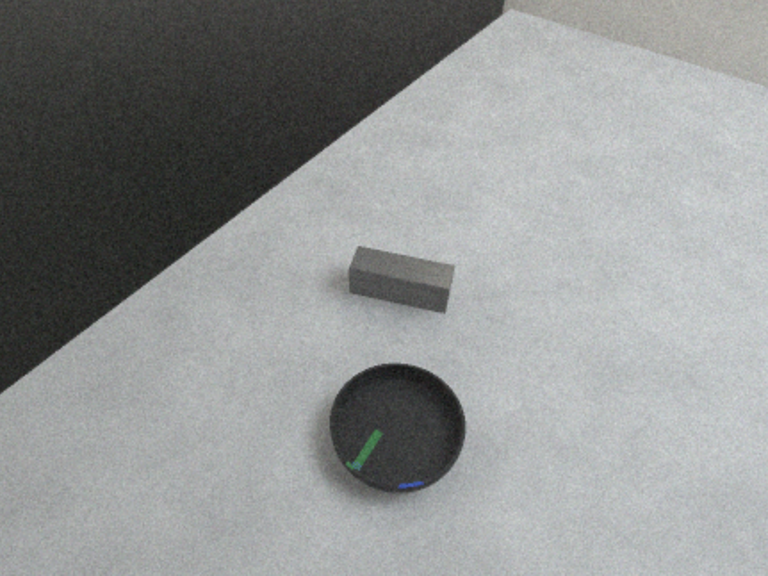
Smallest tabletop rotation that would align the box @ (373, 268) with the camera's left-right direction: 14°
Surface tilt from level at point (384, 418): 0°
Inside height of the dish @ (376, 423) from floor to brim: 1.5 cm
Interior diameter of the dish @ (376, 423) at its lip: 8.9 cm
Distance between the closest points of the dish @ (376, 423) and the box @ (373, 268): 6.9 cm
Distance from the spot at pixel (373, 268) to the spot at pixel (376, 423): 12.7 cm
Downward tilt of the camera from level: 49°
